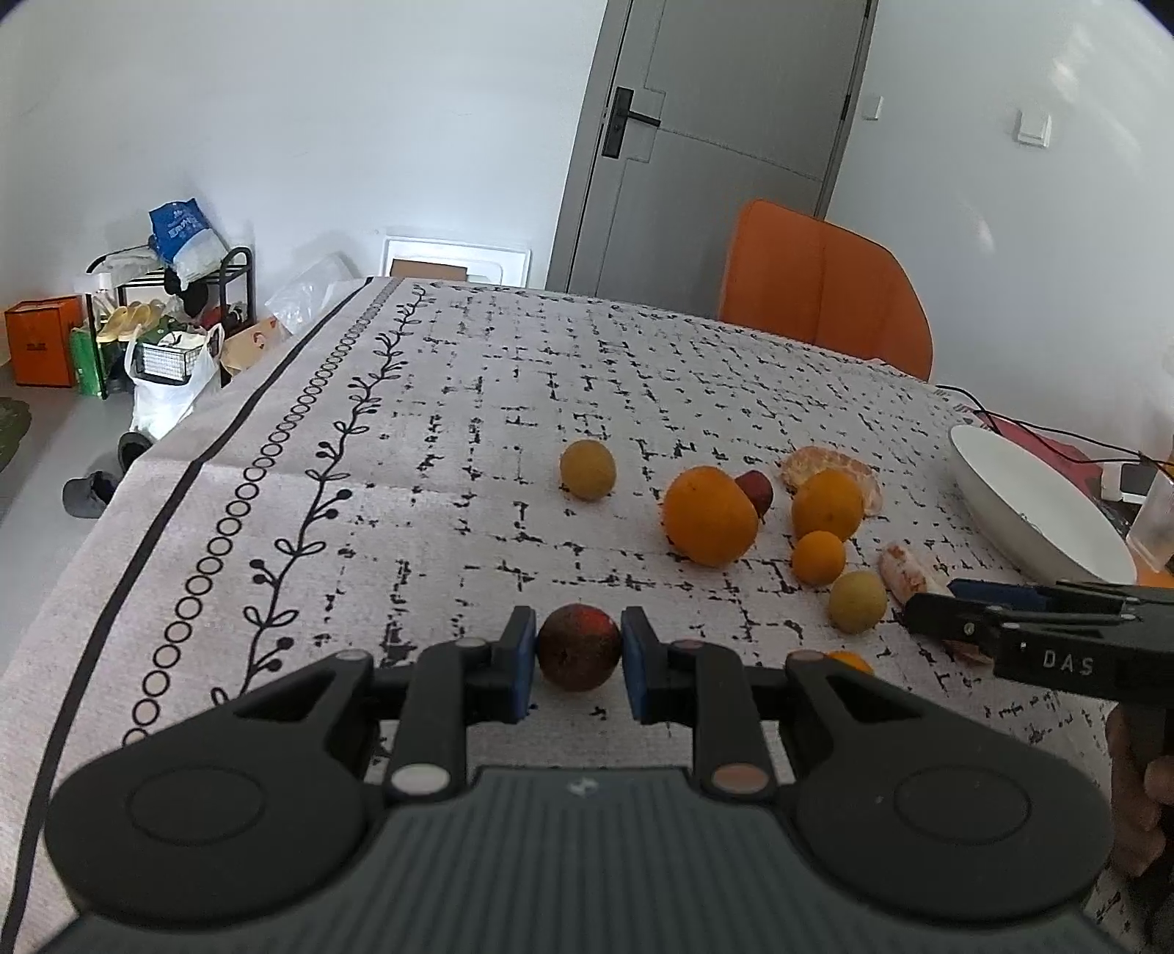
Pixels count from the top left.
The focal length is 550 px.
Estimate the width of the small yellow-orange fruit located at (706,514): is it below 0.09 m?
Yes.
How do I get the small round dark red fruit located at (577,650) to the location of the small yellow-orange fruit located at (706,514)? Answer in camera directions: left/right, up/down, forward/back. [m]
Right 0.051 m, then up 0.032 m, then forward 0.075 m.
